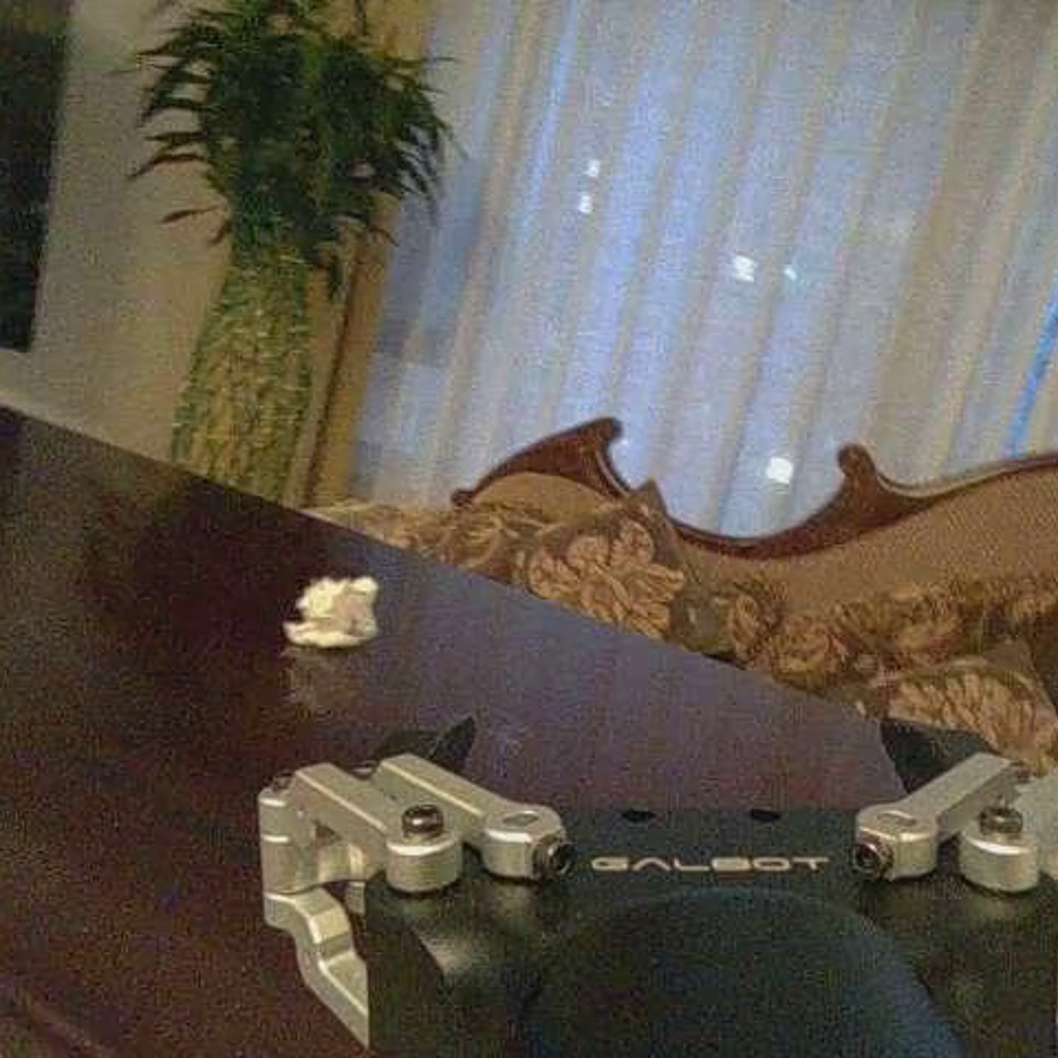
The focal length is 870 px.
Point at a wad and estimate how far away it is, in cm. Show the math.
Pixel: (336, 609)
Edge pixels: (298, 612), (375, 612)
Span in the image = 375 - 298 = 77 px
Actual span ≈ 4.3 cm
Distance = focal length × actual span / span in the image = 870 × 4.3 / 77 = 48.6 cm
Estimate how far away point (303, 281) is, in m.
2.178
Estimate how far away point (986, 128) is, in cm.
222.7
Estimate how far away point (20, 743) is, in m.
0.303
